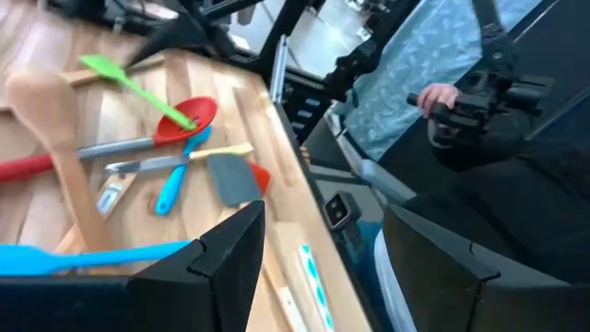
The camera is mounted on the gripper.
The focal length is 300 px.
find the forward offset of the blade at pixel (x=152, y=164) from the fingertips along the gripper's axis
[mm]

258

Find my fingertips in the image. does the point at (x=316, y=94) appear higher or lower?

higher

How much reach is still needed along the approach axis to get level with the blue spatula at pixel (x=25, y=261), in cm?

9.5

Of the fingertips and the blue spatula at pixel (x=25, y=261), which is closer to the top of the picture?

the fingertips

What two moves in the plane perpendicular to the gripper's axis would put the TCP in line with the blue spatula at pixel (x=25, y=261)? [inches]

8.8 left / 3.6 down

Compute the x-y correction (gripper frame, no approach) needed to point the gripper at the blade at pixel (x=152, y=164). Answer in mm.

194 left / 67 down

